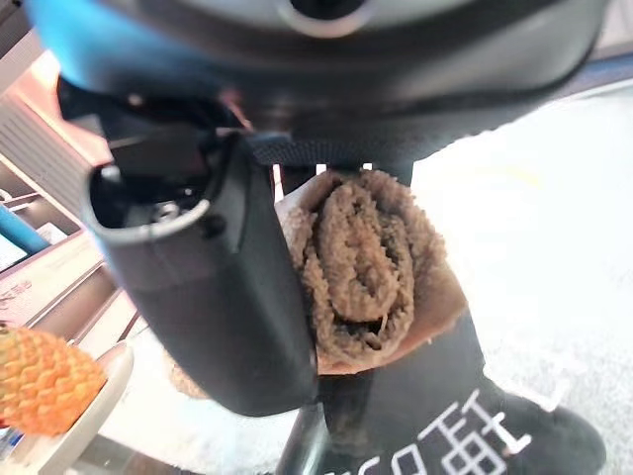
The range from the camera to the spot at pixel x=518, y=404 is 5in.
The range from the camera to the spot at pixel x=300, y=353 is 4in.
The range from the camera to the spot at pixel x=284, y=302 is 3in.
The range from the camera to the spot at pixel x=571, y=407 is 4in.
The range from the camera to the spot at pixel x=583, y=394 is 4in.
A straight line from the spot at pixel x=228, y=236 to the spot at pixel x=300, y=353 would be 2in long.
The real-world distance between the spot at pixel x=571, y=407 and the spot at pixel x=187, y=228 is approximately 6in.
